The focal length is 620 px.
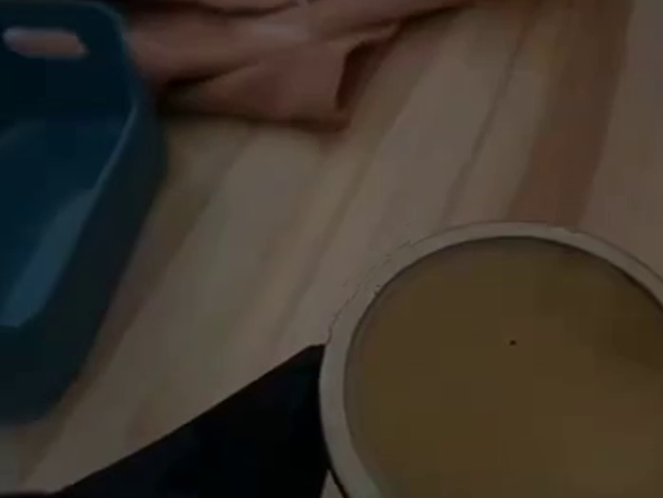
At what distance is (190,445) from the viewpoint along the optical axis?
7.0 centimetres

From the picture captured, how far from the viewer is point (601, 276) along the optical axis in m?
0.096

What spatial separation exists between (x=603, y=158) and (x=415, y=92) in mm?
89

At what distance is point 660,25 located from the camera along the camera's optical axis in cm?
26.9

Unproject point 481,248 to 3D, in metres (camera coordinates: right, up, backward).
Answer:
(0.026, 0.000, -0.103)

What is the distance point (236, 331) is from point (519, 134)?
0.455 feet

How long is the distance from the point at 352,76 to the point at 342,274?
0.102 meters

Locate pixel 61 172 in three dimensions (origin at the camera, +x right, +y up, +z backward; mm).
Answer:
(-114, 33, -292)

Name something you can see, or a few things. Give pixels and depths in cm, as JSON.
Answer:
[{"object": "lid", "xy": [342, 474], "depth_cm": 8.2}, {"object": "tan-lidded spice jar", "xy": [517, 388], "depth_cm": 8.8}]

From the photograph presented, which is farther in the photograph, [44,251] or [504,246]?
[44,251]

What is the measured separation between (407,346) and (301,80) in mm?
195

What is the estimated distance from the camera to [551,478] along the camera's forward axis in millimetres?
80

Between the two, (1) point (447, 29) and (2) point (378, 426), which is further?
(1) point (447, 29)

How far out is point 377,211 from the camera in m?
0.246

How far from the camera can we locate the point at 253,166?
0.893 ft

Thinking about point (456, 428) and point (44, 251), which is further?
point (44, 251)

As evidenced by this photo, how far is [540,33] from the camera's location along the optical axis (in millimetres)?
281

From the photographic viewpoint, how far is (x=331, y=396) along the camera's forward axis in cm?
9.0
